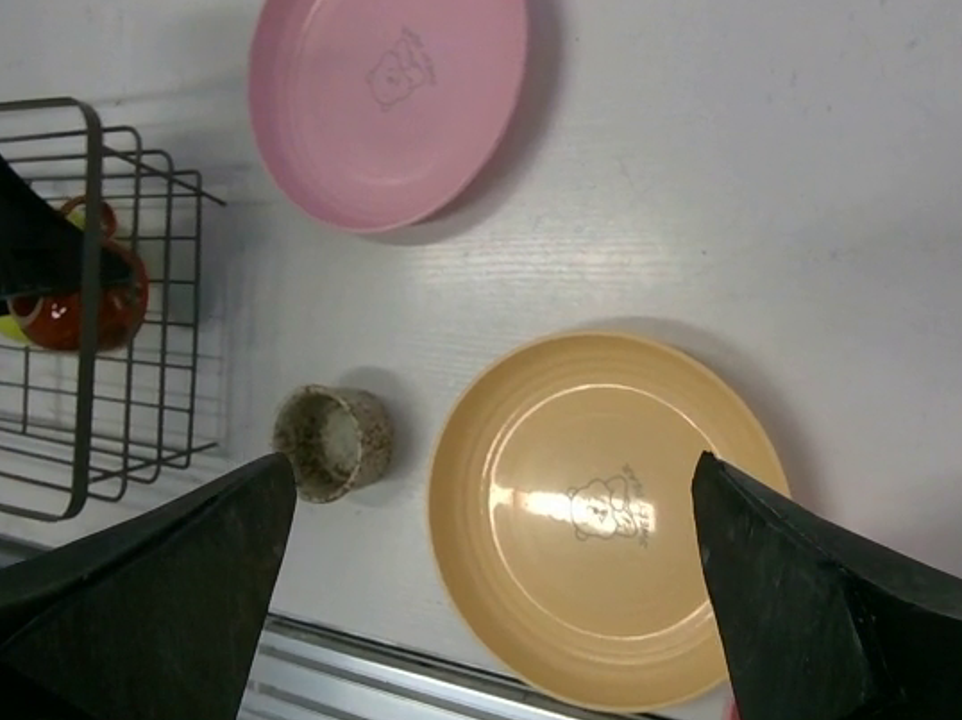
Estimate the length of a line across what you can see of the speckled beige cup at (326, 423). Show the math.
Physical size ≈ 6.9 cm
Edge pixels: (309, 386), (357, 486)
Apparent size = sqrt((357 - 309)^2 + (486 - 386)^2) = 111 px
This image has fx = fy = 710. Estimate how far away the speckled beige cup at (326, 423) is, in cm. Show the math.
Distance = focal length * physical size / apparent size = 710 * 6.9 / 111 = 44.1 cm
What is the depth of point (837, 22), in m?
0.333
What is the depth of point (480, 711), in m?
0.430
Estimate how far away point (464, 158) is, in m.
0.408
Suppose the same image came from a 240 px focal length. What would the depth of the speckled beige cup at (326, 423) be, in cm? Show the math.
Distance = focal length * physical size / apparent size = 240 * 6.9 / 111 = 14.9 cm
